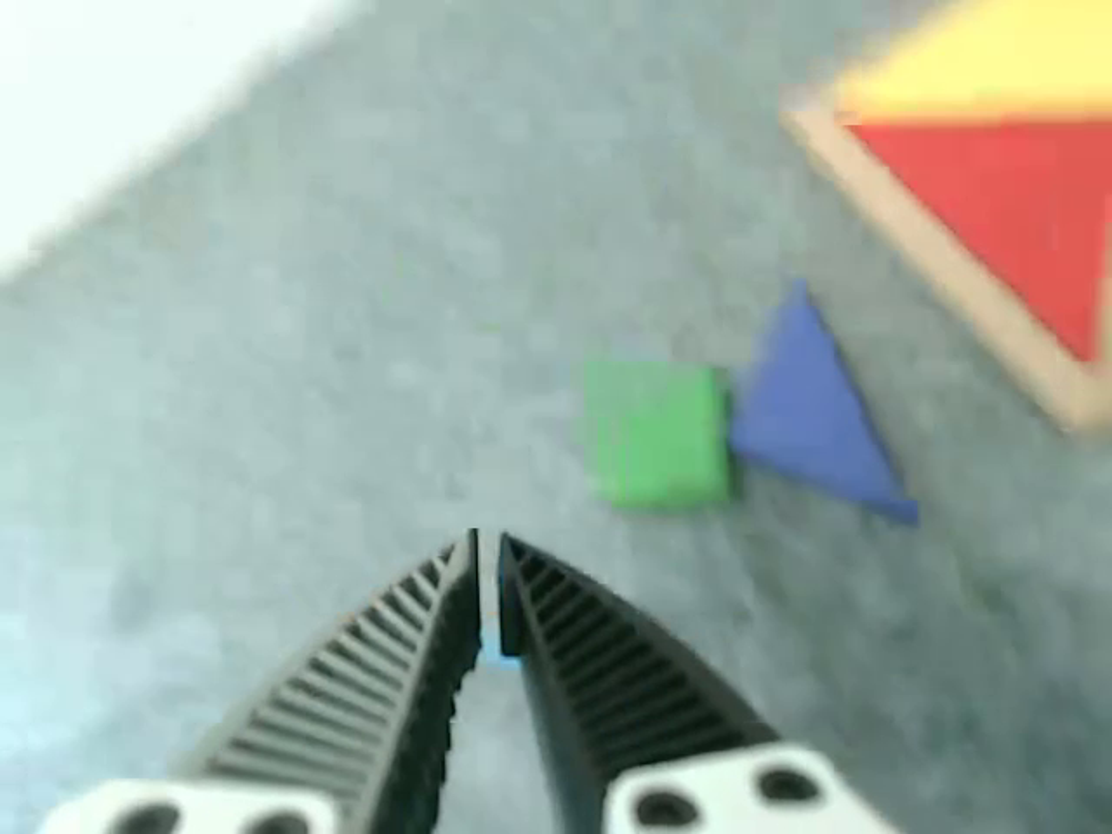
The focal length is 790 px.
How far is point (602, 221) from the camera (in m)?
0.258
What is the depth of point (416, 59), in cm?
32.2
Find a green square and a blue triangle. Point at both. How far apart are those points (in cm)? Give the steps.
Green square: at (655, 435), depth ≈ 21.0 cm
Blue triangle: at (810, 417), depth ≈ 19.5 cm
Offset across the image ≈ 3.6 cm
Depth offset = 21.0 - 19.5 = 1.5 cm
Distance = √(offset across the image² + depth offset²) = √(3.6² + 1.5²) = 3.9 cm
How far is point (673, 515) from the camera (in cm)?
20.6
